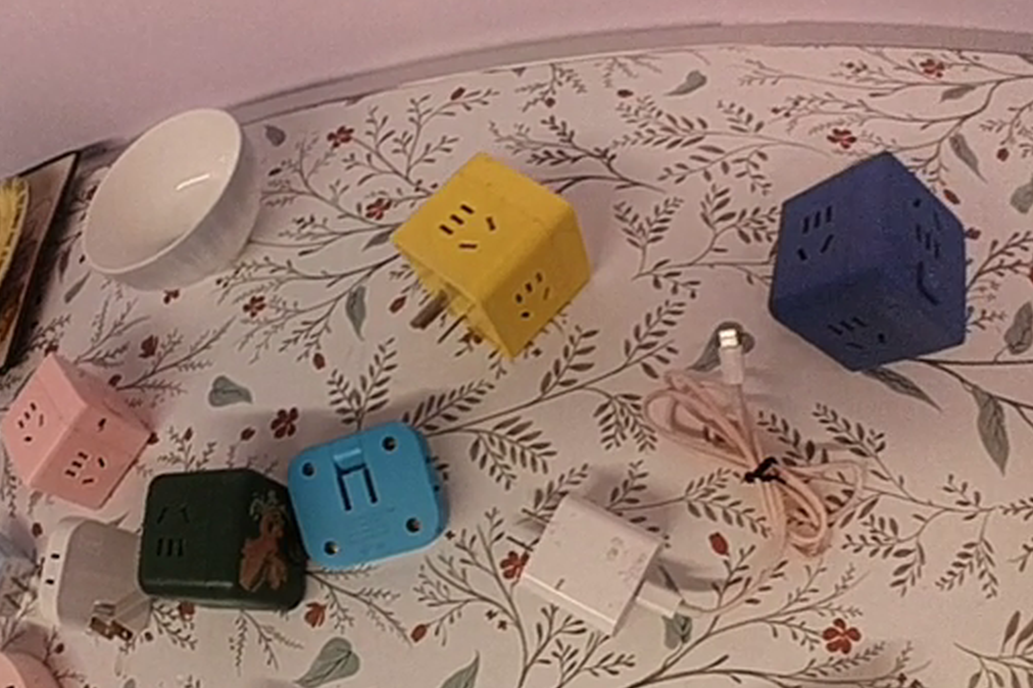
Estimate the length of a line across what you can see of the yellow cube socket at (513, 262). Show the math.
Physical size ≈ 7.7 cm
Opposite edges: (438, 187), (560, 309)
Apparent size = √((560 - 438)² + (309 - 187)²) = 173 px
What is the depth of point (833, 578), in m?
0.243
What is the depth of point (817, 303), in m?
0.232
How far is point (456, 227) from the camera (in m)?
0.286
